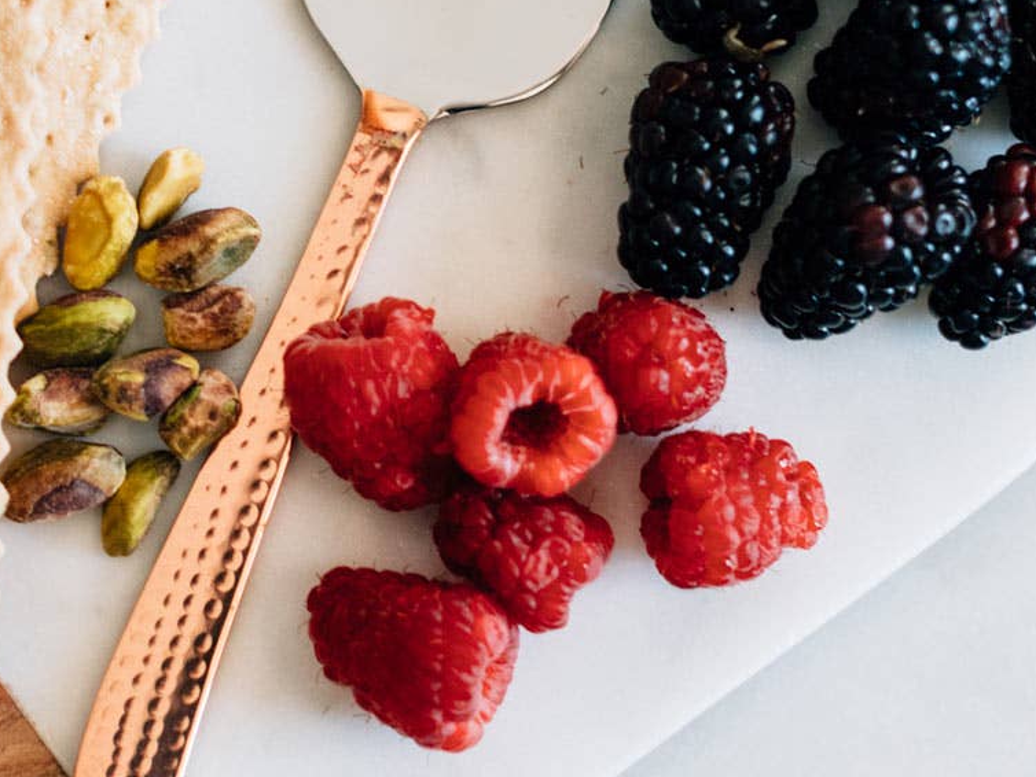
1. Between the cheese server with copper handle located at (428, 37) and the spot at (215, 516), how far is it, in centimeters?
About 6.6cm
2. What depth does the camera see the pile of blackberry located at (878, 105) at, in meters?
About 0.354m
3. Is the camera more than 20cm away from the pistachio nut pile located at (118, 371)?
Yes
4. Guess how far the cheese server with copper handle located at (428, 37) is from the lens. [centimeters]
About 36.6cm
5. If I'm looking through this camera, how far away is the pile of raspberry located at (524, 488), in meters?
About 0.345m
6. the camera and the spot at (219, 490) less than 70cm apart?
Yes
